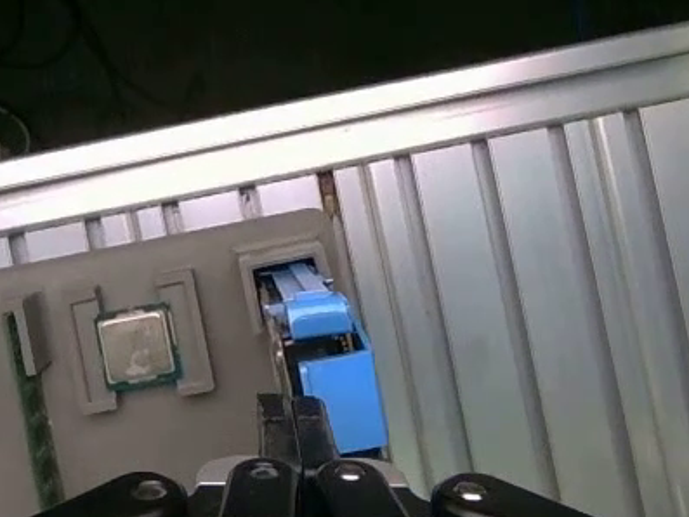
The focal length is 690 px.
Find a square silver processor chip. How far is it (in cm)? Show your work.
Location: (136, 339)
Edge pixels: (130, 311), (145, 386)
Apparent span = sqrt((145 - 130)**2 + (386 - 311)**2) = 76 px
Actual span ~ 3.6 cm
Distance from the camera = focal length * actual span / apparent span = 690 * 3.6 / 76 = 32.7 cm
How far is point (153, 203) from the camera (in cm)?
34.8
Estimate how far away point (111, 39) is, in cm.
119.0
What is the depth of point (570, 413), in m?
0.344
